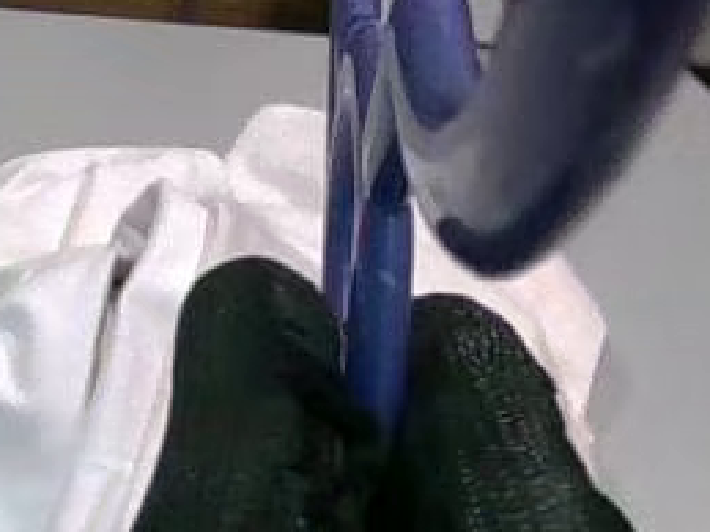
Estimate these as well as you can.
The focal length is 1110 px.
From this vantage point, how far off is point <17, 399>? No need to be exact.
The depth is 28 centimeters.

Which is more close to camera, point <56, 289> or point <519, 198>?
Should be point <519, 198>.

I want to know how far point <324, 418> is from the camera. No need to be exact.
About 7 centimeters.

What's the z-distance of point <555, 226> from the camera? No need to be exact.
Estimated at 6 centimeters.

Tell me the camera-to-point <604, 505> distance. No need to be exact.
Approximately 7 centimeters.

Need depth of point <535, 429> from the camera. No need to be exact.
8 centimeters or so.

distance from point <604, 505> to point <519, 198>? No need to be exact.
Estimated: 2 centimeters.

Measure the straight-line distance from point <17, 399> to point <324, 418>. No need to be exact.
Roughly 23 centimeters.

